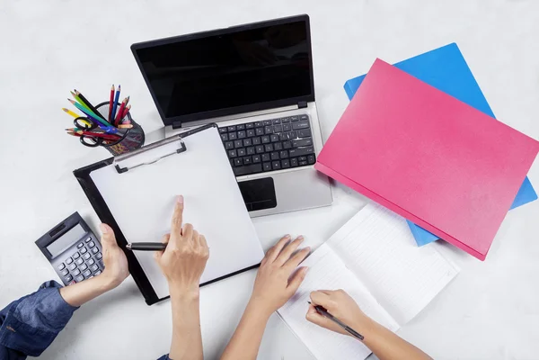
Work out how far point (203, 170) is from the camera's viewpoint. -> About 1083 millimeters.
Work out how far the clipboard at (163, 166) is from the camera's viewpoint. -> About 1059 millimeters.
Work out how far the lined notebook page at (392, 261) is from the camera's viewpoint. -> About 1186 millimeters.
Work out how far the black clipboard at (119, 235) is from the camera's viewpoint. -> About 1107 millimeters.
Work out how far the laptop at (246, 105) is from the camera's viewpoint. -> About 1225 millimeters.
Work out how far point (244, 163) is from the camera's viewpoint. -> About 1220 millimeters.
